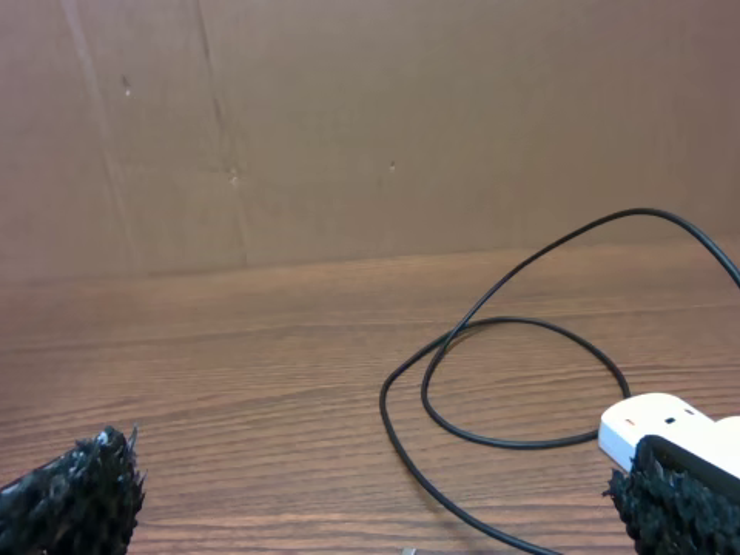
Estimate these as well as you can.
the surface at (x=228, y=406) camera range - 41.0cm
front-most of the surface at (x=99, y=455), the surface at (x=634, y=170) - The surface at (x=99, y=455)
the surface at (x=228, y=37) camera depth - 55.1cm
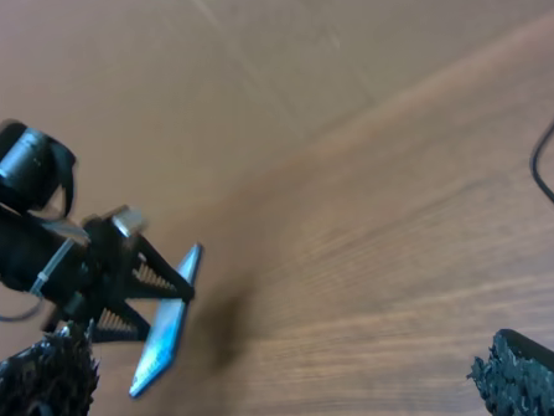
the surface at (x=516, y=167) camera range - 36.2cm
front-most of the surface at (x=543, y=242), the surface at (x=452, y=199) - The surface at (x=543, y=242)
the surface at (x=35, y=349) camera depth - 7.9cm
